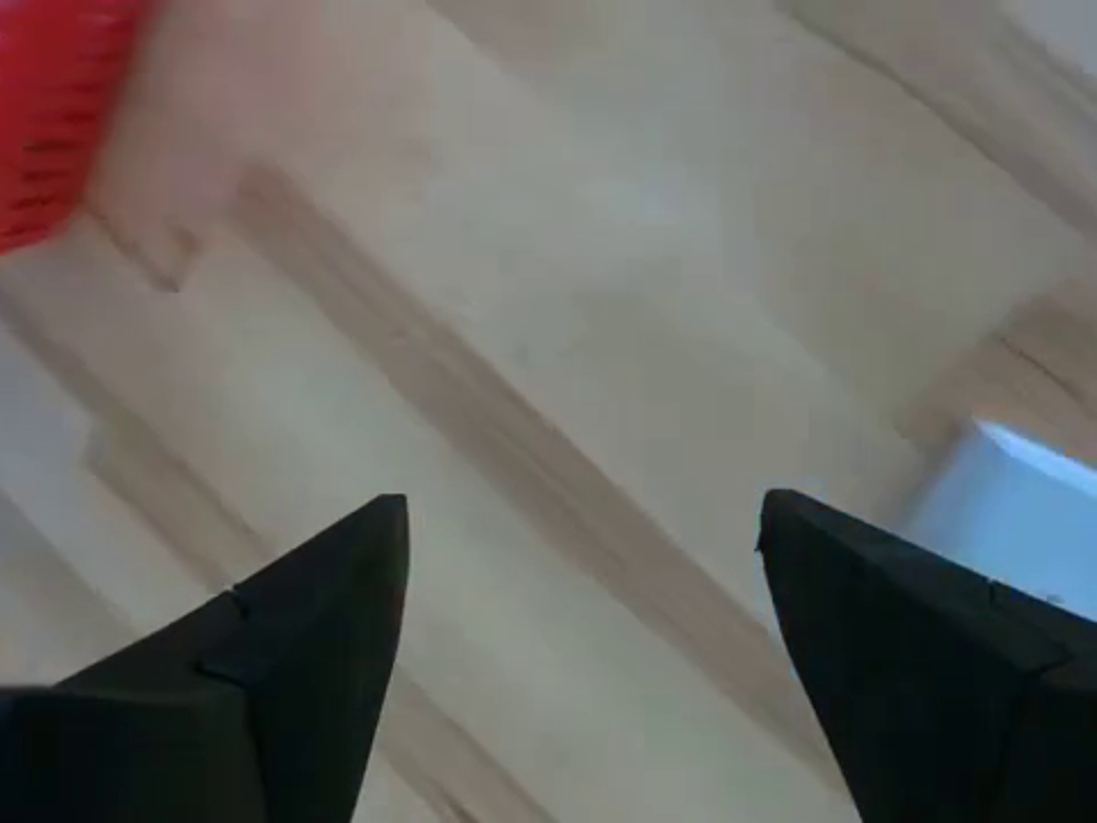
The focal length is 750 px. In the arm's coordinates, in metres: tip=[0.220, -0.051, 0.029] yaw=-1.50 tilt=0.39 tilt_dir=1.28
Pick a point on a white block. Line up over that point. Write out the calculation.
White block: pixel (1073, 538)
Spot straight below the gripper: (673, 438)
Gap right in the picture ≈ 0.073 m
Gap up in the picture ≈ -0.010 m
Picture right, in the arm's axes = (cos(yaw), sin(yaw)) = (cos(-1.50), sin(-1.50)) = (0.071, -0.997)
Picture up, in the arm's axes = (-sin(yaw), cos(yaw)) = (0.997, 0.071)
Move = gap right · picture right + gap up · picture up = 0.073 · (0.071, -0.997) + (-0.010) · (0.997, 0.071) = (-0.005, -0.073) m
Target = tip + move = (0.220, -0.051) + (-0.005, -0.073) = (0.215, -0.124) m
Distance to move = √((-0.005)² + (-0.073)²) = 0.073 m
Lined up before the move (within 0.02 m)? 0.073 ≥ 0.02, so no
